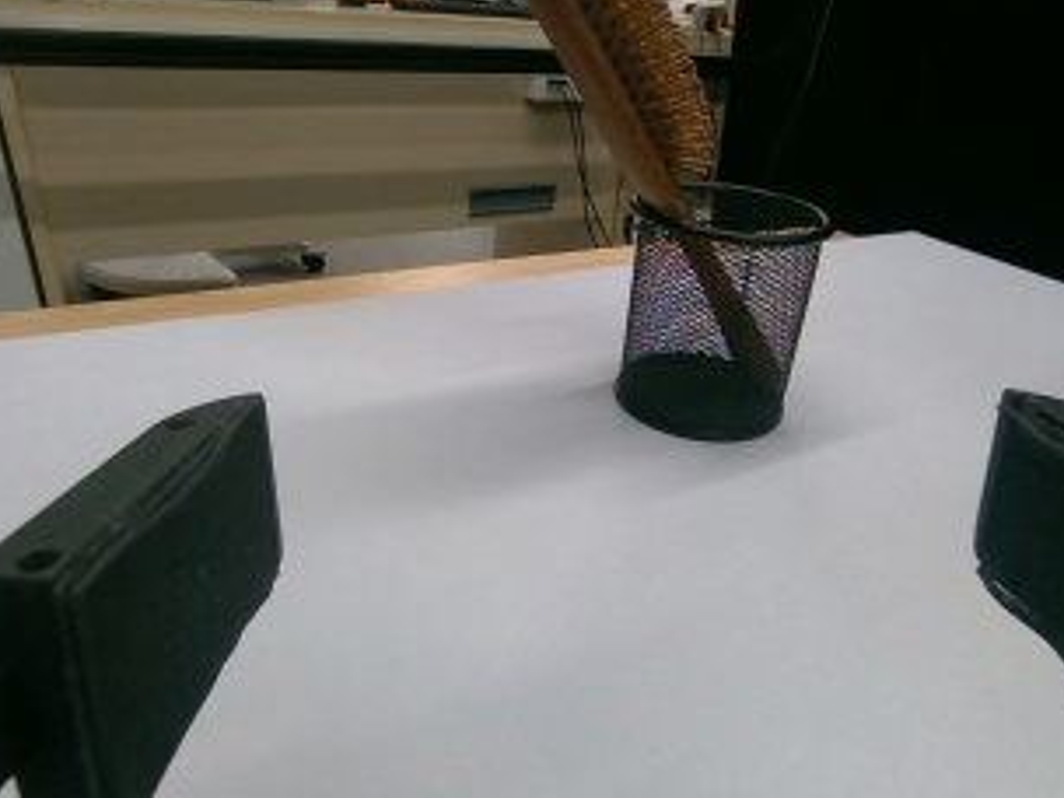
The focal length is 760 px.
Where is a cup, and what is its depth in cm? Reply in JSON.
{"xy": [726, 264], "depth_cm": 30.7}
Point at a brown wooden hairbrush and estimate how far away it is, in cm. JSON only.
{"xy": [600, 8], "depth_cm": 27.0}
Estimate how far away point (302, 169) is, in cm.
142.0
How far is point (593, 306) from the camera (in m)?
0.49
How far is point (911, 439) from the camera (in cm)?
36.1
